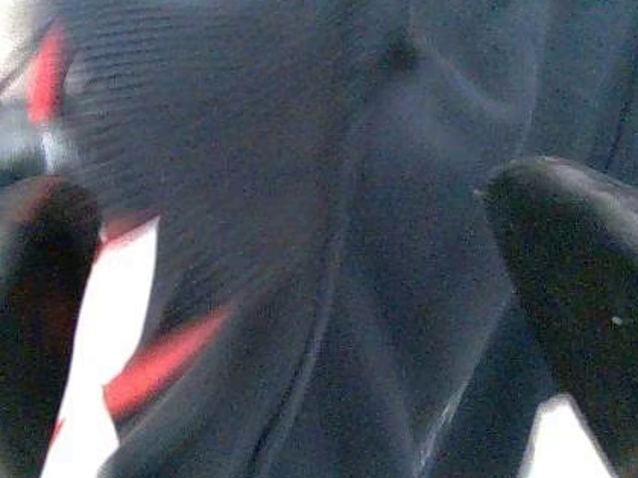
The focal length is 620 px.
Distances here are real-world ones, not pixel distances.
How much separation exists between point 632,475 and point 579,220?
0.099ft

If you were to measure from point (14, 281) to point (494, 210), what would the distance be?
72 millimetres

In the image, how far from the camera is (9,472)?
6.3 cm

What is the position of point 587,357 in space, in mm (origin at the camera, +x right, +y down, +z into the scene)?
(34, 15, 82)

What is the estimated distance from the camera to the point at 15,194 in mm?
79

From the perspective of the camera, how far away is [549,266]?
0.294 feet

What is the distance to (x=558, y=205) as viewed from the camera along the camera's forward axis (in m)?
0.085

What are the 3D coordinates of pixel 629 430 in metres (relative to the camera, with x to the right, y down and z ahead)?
(0.036, 0.022, 0.075)

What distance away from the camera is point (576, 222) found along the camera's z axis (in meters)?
0.082

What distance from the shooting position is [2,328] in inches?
2.49

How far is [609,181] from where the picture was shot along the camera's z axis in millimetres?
83

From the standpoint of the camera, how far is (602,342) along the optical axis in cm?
8.0

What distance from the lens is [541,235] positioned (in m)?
0.090

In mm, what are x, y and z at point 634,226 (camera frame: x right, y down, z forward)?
(36, -1, 73)
